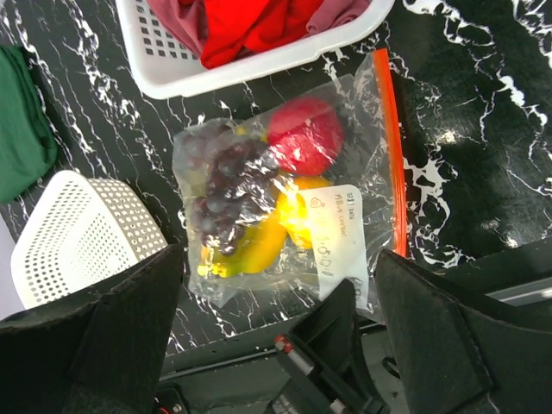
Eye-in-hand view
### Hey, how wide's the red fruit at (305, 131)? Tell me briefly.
Probably around 2.7 in.

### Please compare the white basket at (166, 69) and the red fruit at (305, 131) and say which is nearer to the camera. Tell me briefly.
The red fruit is nearer.

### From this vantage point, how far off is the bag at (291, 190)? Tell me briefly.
I'd estimate 12.8 in.

